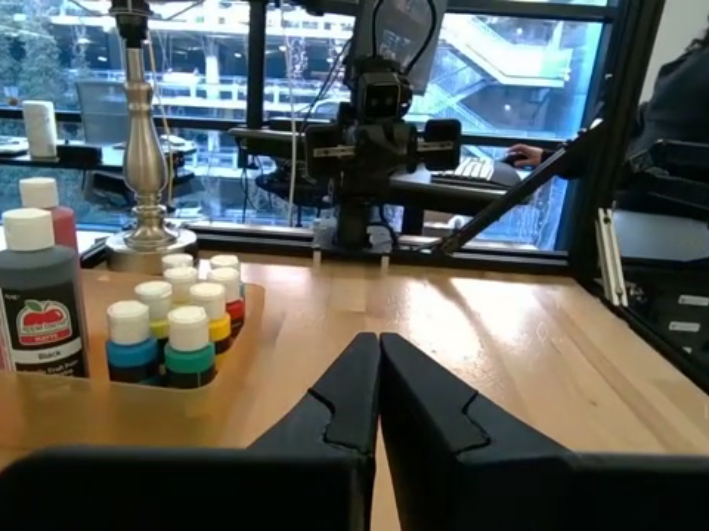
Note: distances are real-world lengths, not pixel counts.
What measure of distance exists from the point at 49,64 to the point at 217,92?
47.07 inches

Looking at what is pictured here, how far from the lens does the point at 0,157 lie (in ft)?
6.17

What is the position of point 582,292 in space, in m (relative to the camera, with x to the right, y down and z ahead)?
(0.331, 0.040, 0.711)

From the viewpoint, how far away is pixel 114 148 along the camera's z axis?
2196 millimetres

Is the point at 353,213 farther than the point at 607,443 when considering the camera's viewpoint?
Yes

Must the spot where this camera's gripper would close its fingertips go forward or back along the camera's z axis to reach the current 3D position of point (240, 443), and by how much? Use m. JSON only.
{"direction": "forward", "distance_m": 0.238}

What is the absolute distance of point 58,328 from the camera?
11.91 inches

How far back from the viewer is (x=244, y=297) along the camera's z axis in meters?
0.42

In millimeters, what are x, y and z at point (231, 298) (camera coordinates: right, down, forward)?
(-102, 28, 391)

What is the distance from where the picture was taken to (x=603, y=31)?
3353 millimetres

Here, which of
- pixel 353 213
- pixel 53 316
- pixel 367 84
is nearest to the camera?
pixel 53 316

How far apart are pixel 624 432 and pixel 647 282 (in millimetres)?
453

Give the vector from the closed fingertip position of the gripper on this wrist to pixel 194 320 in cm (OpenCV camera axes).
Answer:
(-11.1, 1.7, 20.2)

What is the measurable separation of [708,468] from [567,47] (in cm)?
396.4

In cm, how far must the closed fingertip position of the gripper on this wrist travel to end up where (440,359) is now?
39.8

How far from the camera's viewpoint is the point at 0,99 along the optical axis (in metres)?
3.31

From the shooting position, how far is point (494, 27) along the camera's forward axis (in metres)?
3.33

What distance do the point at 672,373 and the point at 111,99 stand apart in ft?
10.66

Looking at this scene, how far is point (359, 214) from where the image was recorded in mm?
750

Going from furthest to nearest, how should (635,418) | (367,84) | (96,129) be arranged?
(96,129)
(367,84)
(635,418)

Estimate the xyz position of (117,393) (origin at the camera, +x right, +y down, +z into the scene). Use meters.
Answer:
(-0.149, 0.080, 0.291)

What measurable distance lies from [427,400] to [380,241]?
0.71 metres

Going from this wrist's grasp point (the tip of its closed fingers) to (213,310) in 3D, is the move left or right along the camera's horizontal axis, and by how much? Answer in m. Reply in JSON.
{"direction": "left", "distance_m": 0.111}

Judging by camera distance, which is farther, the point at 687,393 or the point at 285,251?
the point at 285,251

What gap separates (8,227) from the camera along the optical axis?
28.4 cm

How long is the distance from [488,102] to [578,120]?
2.214 feet

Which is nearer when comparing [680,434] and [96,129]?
[680,434]
